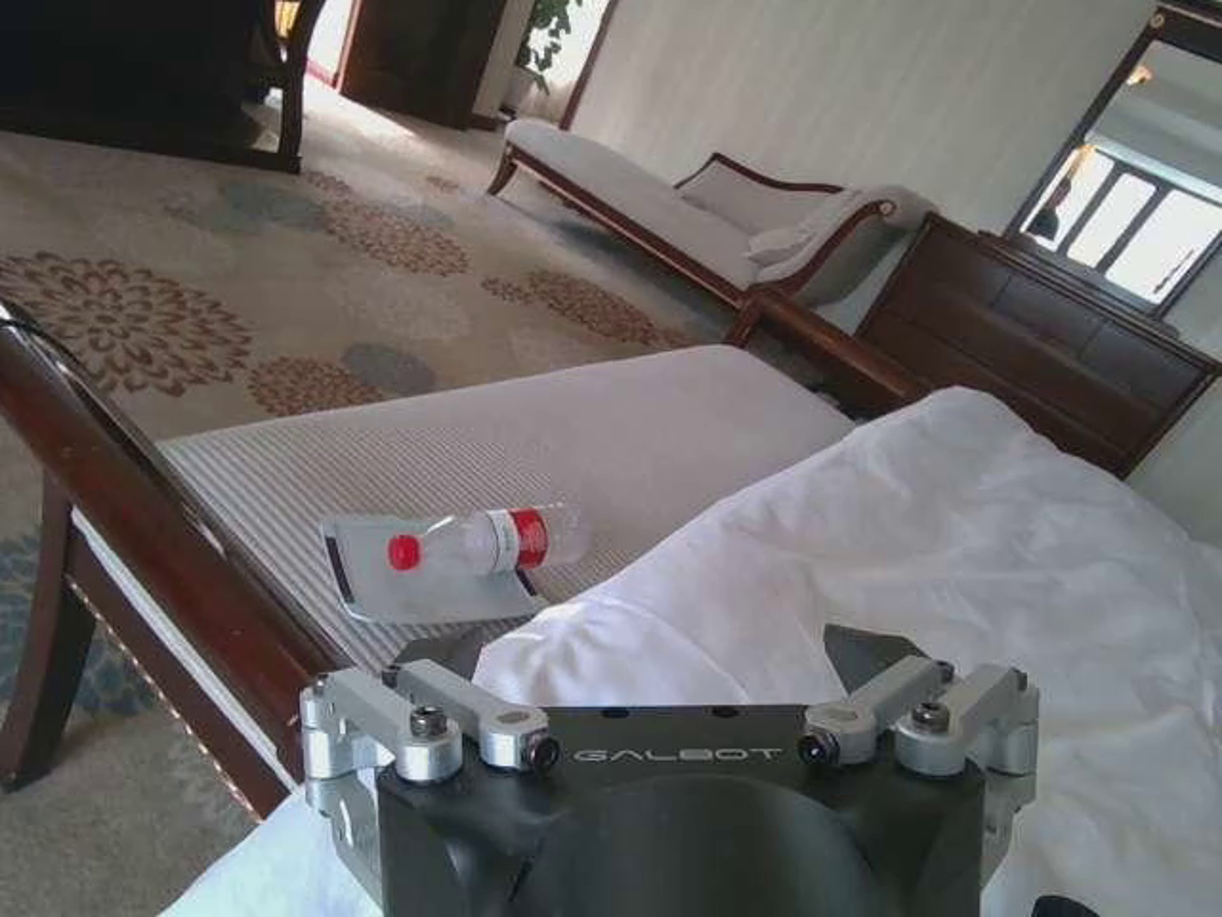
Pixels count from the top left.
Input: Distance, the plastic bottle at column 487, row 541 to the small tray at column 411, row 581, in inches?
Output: 3.1 in
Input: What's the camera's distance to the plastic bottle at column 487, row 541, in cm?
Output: 71.8 cm
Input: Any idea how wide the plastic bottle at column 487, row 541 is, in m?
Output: 0.061 m
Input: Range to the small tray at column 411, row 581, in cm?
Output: 68.6 cm
